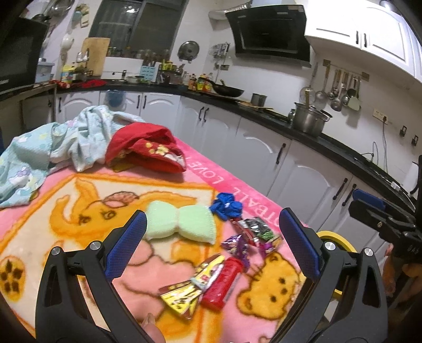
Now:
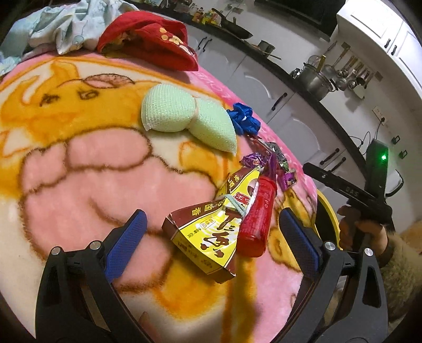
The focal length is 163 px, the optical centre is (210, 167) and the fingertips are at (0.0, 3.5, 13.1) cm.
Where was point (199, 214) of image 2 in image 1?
[173, 288]
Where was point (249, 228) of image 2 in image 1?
[208, 295]
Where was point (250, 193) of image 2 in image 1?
[211, 274]
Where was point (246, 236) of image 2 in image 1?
[206, 300]
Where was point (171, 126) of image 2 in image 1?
[164, 234]
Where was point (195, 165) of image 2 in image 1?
[182, 257]
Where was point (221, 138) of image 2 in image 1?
[197, 236]
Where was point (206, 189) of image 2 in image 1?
[188, 272]
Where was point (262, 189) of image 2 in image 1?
[226, 268]
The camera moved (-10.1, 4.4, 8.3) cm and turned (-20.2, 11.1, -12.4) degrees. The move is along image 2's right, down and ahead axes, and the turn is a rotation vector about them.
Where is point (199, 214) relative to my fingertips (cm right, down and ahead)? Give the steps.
Match in image 1: (173, 288)
Lens distortion: too large to triangulate
Depth by eye ≈ 10.6 cm
Right of the camera = (x − centre x) × depth / focal length = (199 − 210) × 10.6 / 163 = -0.7 cm
Down from the camera = (y − centre y) × depth / focal length = (214 − 167) × 10.6 / 163 = 3.1 cm
From the fingertips = (right, down, depth) − fingertips = (-0.7, 3.1, 10.6) − (0.0, 3.5, 13.1) = (-0.7, -0.4, -2.5) cm
Between the fingers? yes
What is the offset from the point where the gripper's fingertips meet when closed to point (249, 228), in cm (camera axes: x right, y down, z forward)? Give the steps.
Match in image 1: (208, 295)
Lens distortion: too large to triangulate
Depth by eye ≈ 12.4 cm
Right of the camera ≈ 3.2 cm
Down from the camera ≈ 4.9 cm
From the fingertips = (right, down, depth) − fingertips = (3.2, 4.9, 12.4) − (0.0, 3.5, 13.1) = (3.2, 1.4, -0.7) cm
Between the fingers? maybe
